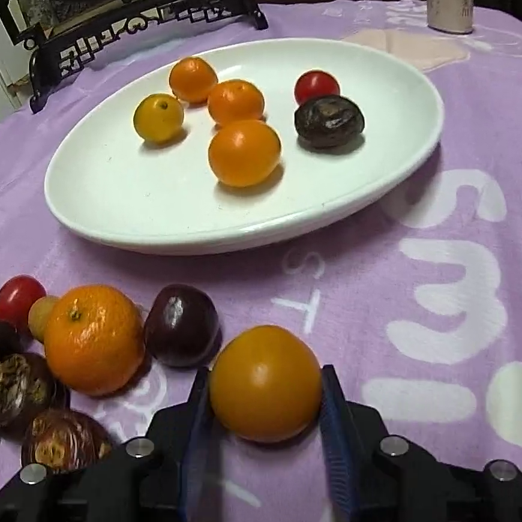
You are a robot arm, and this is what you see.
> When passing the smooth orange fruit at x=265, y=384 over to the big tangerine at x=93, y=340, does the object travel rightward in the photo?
no
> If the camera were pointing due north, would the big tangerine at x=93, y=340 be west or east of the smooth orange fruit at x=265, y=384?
west
